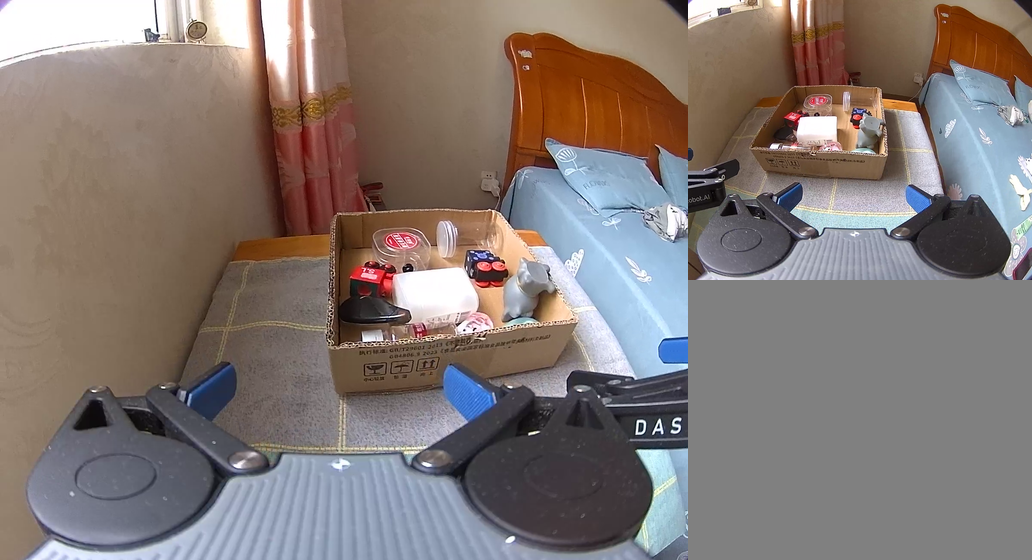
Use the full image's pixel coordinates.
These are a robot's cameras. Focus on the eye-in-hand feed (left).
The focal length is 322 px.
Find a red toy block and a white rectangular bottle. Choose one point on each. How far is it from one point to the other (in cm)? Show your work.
Red toy block: pixel (369, 278), depth ≈ 36.8 cm
White rectangular bottle: pixel (434, 292), depth ≈ 31.3 cm
Difference in the image plane ≈ 6.3 cm
Depth difference = 36.8 − 31.3 = 5.5 cm
Straight-line distance = √(difference in the image plane² + depth difference²) = √(6.3² + 5.5²) = 8.4 cm
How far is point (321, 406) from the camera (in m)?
0.302
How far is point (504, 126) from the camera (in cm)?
119.8
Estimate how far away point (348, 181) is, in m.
1.077
